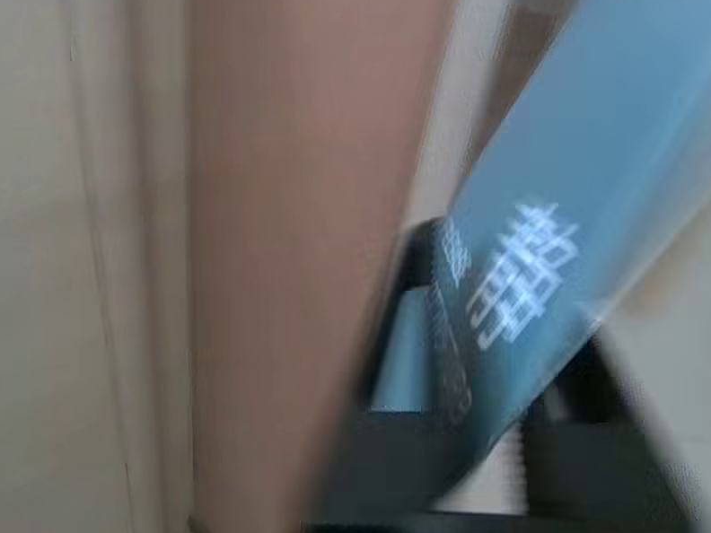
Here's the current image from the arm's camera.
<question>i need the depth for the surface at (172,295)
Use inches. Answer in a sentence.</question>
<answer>The depth is 26.4 inches.</answer>
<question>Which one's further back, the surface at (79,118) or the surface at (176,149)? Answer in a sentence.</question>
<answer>The surface at (176,149) is the more distant one.</answer>
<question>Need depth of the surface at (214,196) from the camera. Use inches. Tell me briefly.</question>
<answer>22.6 inches.</answer>
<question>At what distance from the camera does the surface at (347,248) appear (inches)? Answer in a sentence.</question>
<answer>I'd say 16.9 inches.</answer>
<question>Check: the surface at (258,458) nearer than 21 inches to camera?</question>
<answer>no</answer>
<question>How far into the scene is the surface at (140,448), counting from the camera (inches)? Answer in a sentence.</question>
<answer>It's about 28.1 inches away.</answer>
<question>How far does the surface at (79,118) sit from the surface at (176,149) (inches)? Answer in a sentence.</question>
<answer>I get 5.3 inches.</answer>
